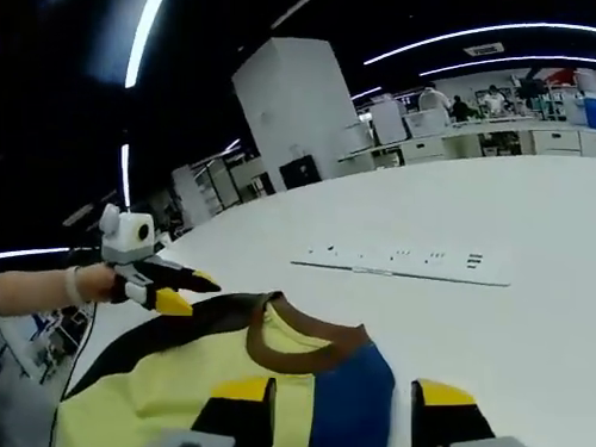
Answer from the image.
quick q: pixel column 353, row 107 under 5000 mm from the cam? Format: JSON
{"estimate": true}
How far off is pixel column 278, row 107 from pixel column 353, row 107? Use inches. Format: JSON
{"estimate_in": 40.1}
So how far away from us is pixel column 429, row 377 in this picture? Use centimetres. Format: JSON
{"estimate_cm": 11.3}
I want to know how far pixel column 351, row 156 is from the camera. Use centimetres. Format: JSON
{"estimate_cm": 241.9}
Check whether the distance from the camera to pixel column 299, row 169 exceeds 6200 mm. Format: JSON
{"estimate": false}
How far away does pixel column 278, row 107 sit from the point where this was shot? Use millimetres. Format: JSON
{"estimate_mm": 2841}
